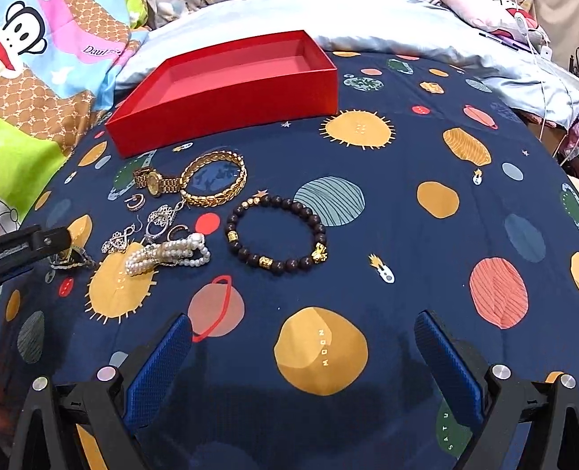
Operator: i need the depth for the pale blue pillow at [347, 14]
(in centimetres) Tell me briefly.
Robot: The pale blue pillow at [347, 14] appears at a camera distance of 53.6 cm.
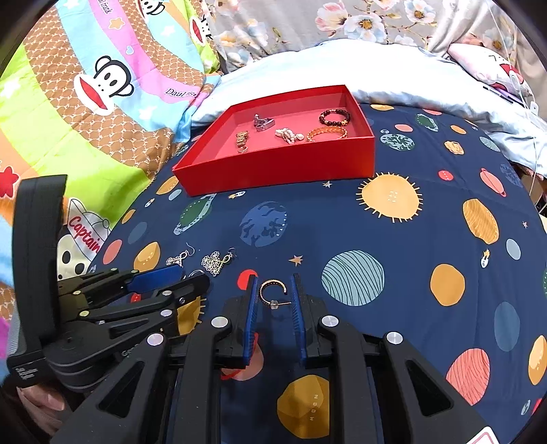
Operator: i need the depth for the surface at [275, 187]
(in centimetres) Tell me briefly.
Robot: The surface at [275, 187] appears at a camera distance of 23.8 cm.
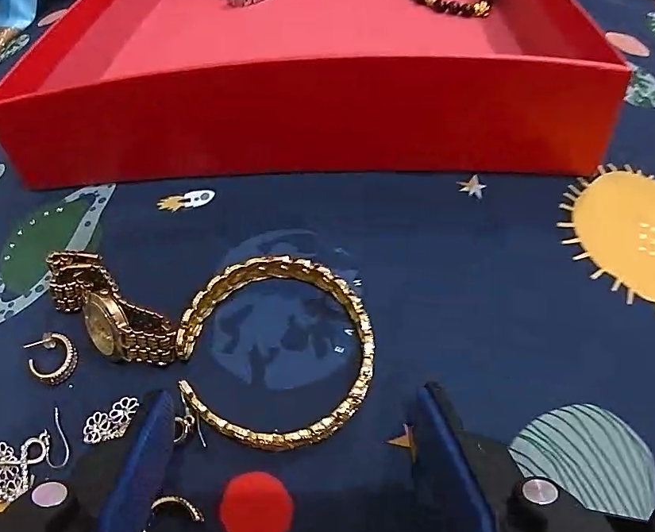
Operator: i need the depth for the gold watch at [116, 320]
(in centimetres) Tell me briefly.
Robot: The gold watch at [116, 320] appears at a camera distance of 13.2 cm.
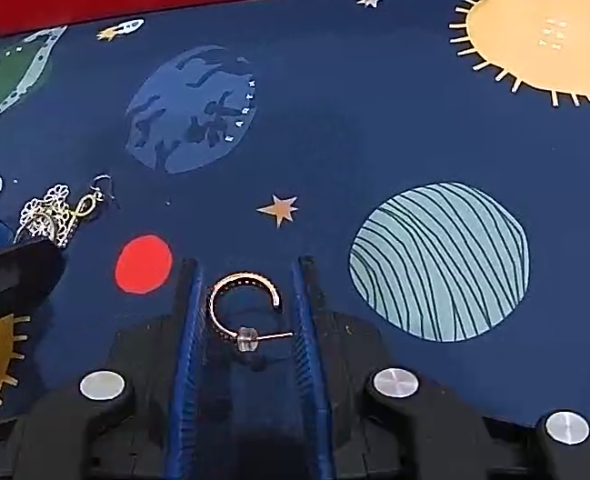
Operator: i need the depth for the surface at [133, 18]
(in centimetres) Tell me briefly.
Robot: The surface at [133, 18] appears at a camera distance of 22.4 cm.
